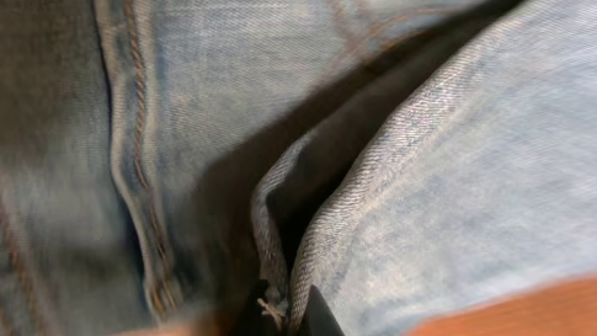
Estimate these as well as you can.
Find the distance between the spot at pixel (494, 275) and the camera. Answer in inches.
8.9 in
Depth estimate for the spot at pixel (106, 144), please. Answer in inches.
4.2 in
In this image, which is closer: the spot at pixel (585, 310) or the spot at pixel (398, 3)?
the spot at pixel (398, 3)
What depth does the camera see the spot at pixel (502, 245) at in inches?
8.4 in
What's the camera depth reading for the spot at pixel (307, 101) in inches?
4.9 in
Distance of the spot at pixel (223, 313) from the lens in inches?
5.6 in
Checking: how far is the spot at pixel (307, 101) from the spot at pixel (494, 275) in inches?
6.6 in
